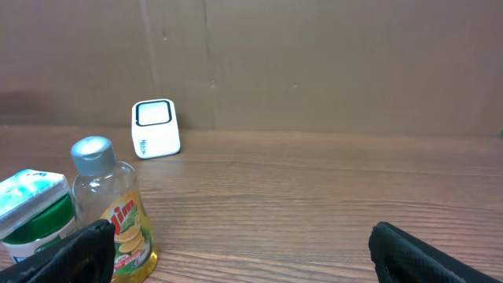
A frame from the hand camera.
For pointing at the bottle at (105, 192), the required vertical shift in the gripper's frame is down.
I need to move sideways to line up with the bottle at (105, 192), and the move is 12.9 centimeters left.
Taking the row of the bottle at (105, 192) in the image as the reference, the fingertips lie below it.
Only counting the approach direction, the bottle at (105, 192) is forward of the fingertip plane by 11.4 centimeters.
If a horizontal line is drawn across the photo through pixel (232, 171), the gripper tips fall below it.
